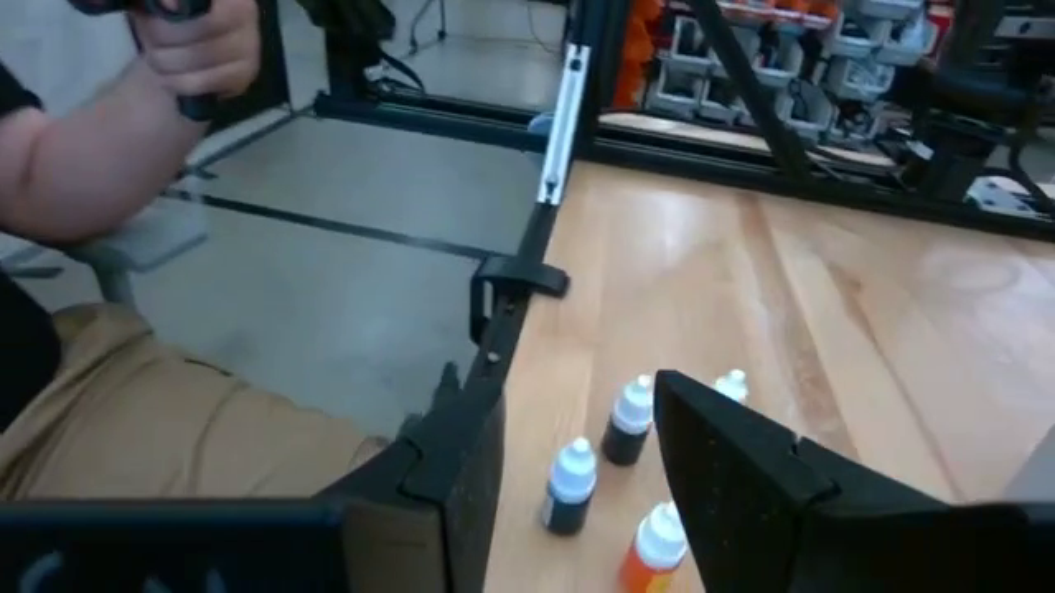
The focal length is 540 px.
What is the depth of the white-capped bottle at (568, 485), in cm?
20.1
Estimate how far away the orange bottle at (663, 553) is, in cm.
18.0
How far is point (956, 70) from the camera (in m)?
0.46
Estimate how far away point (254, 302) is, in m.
1.62
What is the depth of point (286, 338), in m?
1.51
